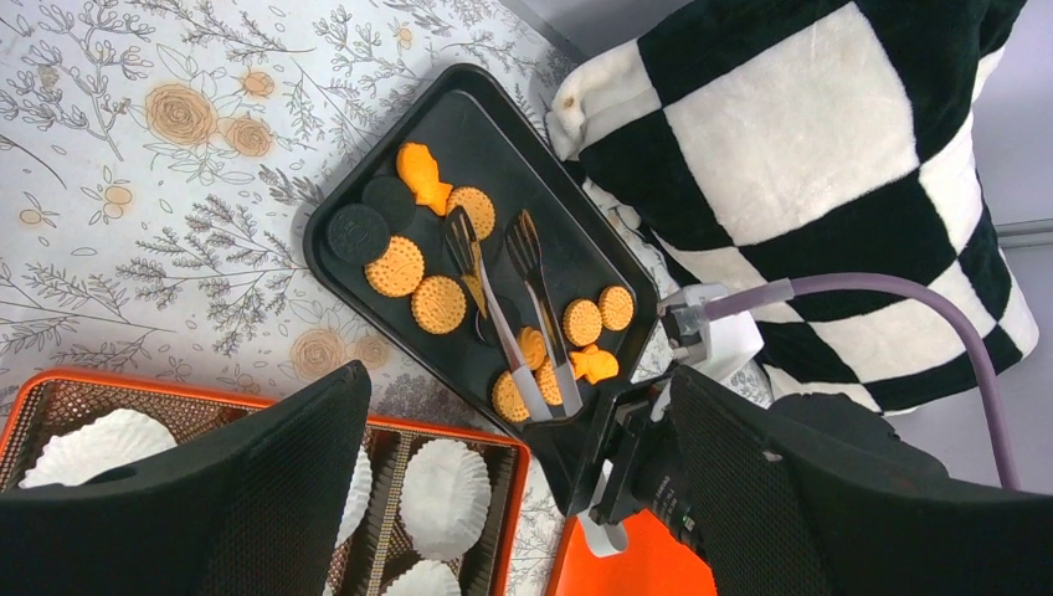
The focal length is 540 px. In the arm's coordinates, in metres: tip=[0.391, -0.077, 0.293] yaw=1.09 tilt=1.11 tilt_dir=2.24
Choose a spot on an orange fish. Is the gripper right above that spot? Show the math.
Orange fish: at (415, 162)
Spot straight below the gripper: (267, 356)
Offset right in the picture ≈ 0.098 m
Offset up in the picture ≈ 0.155 m
Picture right, in the arm's axes = (cos(yaw), sin(yaw)) = (cos(1.09), sin(1.09)) = (0.462, 0.887)
Picture up, in the arm's axes = (-sin(yaw), cos(yaw)) = (-0.887, 0.462)
Move = offset right × picture right + offset up × picture up = 0.098 × (0.462, 0.887) + 0.155 × (-0.887, 0.462) = (-0.092, 0.159) m
New position = tip + move = (0.391, -0.077) + (-0.092, 0.159) = (0.299, 0.082) m
Distance to move = √((-0.092)² + 0.159²) = 0.184 m
Lined up (within 0.02 m)? 0.184 ≥ 0.02, so no
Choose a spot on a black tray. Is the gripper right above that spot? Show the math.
Black tray: at (466, 121)
Spot straight below the gripper: (267, 356)
Offset right in the picture ≈ 0.153 m
Offset up in the picture ≈ 0.210 m
Picture right, in the arm's axes = (cos(yaw), sin(yaw)) = (cos(1.09), sin(1.09)) = (0.462, 0.887)
Picture up, in the arm's axes = (-sin(yaw), cos(yaw)) = (-0.887, 0.462)
Move = offset right × picture right + offset up × picture up = 0.153 × (0.462, 0.887) + 0.210 × (-0.887, 0.462) = (-0.116, 0.233) m
New position = tip + move = (0.391, -0.077) + (-0.116, 0.233) = (0.275, 0.156) m
Distance to move = √((-0.116)² + 0.233²) = 0.260 m
Lined up (within 0.02 m)? 0.260 ≥ 0.02, so no
